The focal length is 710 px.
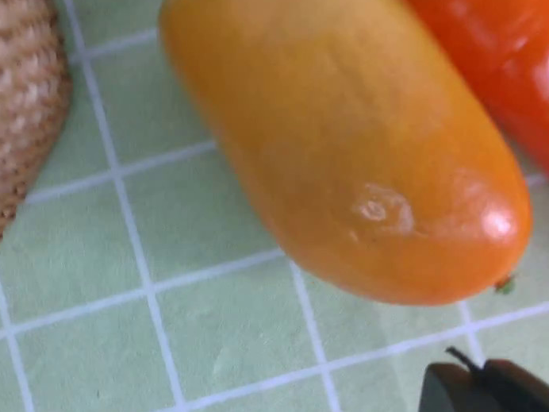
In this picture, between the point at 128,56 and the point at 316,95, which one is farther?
the point at 128,56

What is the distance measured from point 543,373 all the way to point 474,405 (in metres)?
0.16

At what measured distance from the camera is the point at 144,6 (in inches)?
9.26

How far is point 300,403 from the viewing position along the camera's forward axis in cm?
23.4

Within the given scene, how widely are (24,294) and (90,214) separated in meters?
0.03

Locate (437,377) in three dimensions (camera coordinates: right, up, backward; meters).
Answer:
(0.024, -0.026, -0.112)

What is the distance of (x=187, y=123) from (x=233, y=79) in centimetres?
5.3

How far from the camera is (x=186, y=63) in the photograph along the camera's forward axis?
196 mm

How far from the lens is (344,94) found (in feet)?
0.59

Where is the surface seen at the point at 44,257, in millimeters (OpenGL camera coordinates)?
(-75, -17, -228)

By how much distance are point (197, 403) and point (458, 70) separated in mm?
129

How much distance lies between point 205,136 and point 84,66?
0.05 metres

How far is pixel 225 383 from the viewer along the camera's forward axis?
0.23 m

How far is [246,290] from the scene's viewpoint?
23.4 centimetres

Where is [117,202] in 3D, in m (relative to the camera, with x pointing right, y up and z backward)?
(-0.052, 0.001, -0.232)

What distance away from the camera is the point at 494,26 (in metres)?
0.21

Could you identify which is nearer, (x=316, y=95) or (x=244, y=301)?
(x=316, y=95)

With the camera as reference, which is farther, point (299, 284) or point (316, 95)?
point (299, 284)

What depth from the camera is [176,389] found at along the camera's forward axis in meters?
0.23

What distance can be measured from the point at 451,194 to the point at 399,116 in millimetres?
23

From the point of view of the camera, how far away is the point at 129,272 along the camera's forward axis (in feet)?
0.76
